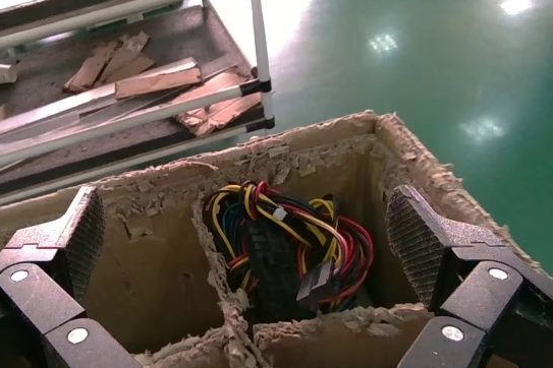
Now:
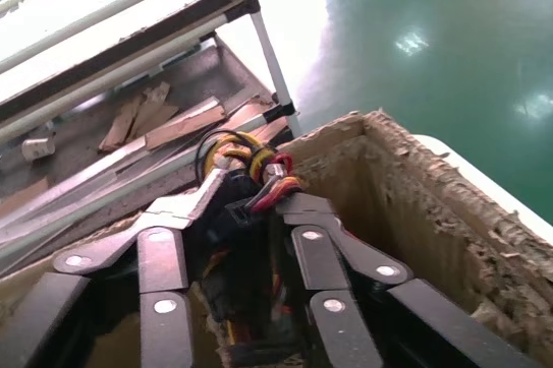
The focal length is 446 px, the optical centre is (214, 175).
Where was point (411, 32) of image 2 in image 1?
[387, 34]
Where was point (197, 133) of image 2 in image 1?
[169, 91]
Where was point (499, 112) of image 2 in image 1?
[452, 128]
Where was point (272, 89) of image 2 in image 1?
[253, 63]
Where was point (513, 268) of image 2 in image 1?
hidden
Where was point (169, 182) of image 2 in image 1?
[134, 135]
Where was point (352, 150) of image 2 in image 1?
[360, 146]
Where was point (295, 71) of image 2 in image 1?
[273, 49]
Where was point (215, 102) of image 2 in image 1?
[192, 63]
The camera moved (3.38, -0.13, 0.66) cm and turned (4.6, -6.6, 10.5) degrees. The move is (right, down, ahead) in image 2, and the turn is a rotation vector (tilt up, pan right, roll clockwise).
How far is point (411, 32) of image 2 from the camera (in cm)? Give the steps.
Match in image 1: (387, 34)
Lens distortion: small
Without the rotation = (387, 34) rotated by (-4.6, 6.6, -10.5) degrees = (417, 32)
Shift in x = 417 − 411 = 6 px, too small to triangulate
Depth ≈ 200.6 cm
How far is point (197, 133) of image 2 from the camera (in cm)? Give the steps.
Match in image 1: (169, 91)
Lens distortion: small
Without the rotation = (169, 91) rotated by (-4.6, 6.6, -10.5) degrees = (209, 133)
Shift in x = 209 − 197 = 12 px
Pixels from centre = 209 − 214 = -5 px
Depth = (focal length × move right − pixels from centre × move ahead) / shift = (446 × 3.38 − (-5) × 0.66) / 12 = (1507.48 − (-3.3)) / 12 = 1510.78 / 12 = 125.9 cm
